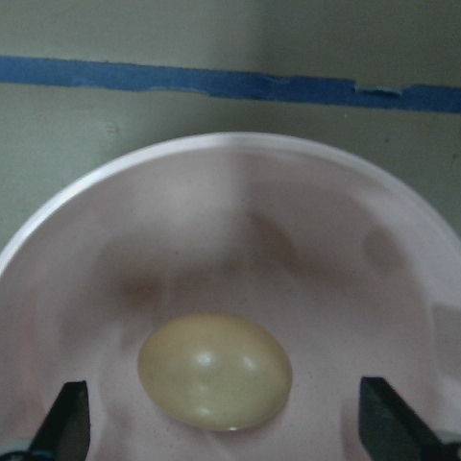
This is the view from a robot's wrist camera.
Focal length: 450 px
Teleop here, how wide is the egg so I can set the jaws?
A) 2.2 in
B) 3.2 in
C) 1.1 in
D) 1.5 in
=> A
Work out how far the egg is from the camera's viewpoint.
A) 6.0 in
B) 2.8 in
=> A
